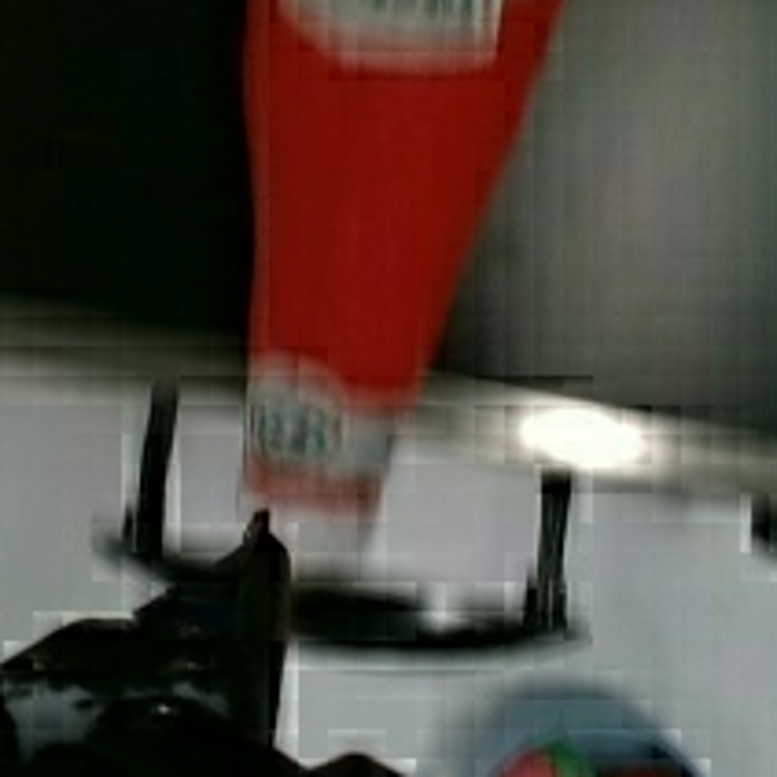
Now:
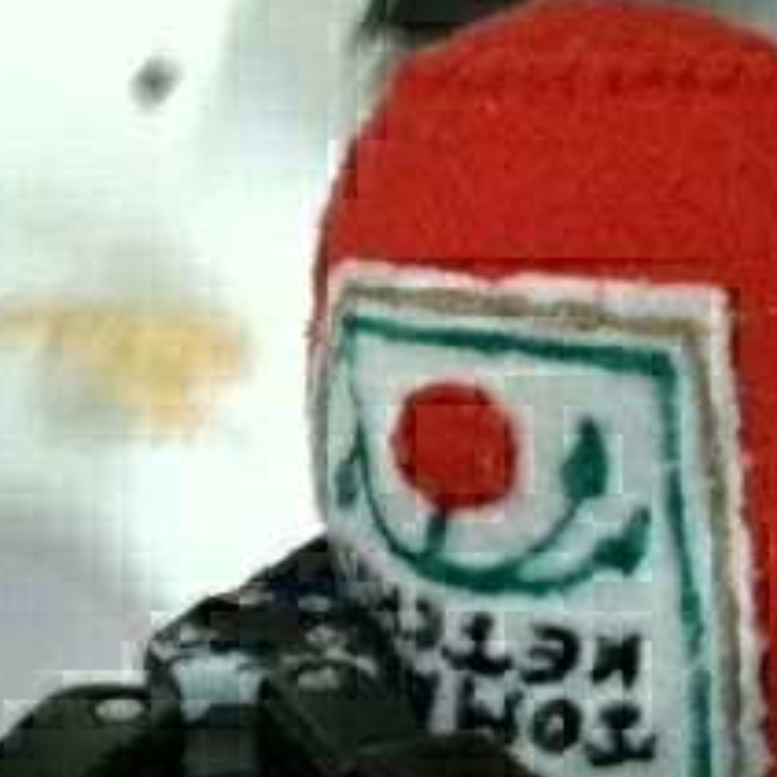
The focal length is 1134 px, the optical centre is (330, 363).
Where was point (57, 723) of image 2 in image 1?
on the gripper
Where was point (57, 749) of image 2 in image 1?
on the gripper
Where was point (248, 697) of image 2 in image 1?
moved
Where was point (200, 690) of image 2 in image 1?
moved
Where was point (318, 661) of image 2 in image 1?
on the gripper
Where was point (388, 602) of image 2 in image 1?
moved
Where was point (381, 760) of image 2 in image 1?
on the gripper
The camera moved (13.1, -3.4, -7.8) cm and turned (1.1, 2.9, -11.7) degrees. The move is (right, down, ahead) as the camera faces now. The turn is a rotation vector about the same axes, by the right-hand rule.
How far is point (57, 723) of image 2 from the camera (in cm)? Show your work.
Match in image 1: it moves with the camera, so can't triangulate
Depth by eye ≈ 10.0 cm
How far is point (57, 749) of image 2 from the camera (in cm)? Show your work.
Match in image 1: it moves with the camera, so can't triangulate
Depth by eye ≈ 9.5 cm
